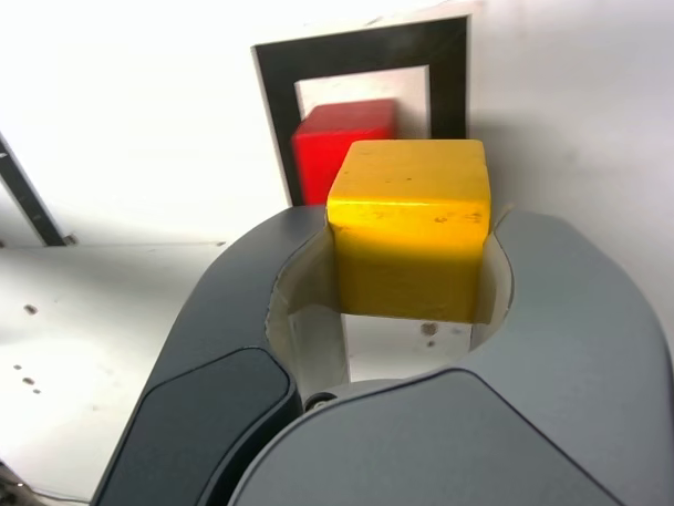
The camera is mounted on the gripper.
Give the pixel coordinates of a thin black strip. It may not be in the frame, in which case answer "n/a".
<20, 183>
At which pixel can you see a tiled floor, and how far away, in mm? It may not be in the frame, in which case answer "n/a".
n/a
Any yellow cube in view?
yes
camera to the spot at <454, 18> distance pls
180 mm
